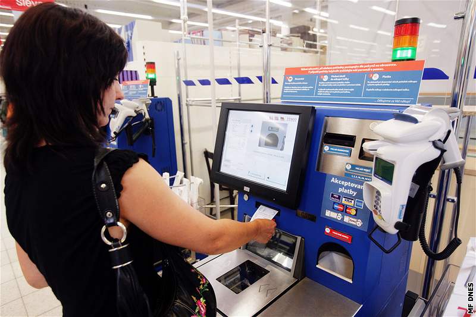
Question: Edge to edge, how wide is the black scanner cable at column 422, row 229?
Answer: 9.0 centimeters

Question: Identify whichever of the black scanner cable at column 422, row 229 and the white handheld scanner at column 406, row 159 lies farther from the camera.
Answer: the black scanner cable

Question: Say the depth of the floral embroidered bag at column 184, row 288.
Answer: 82.9 centimeters

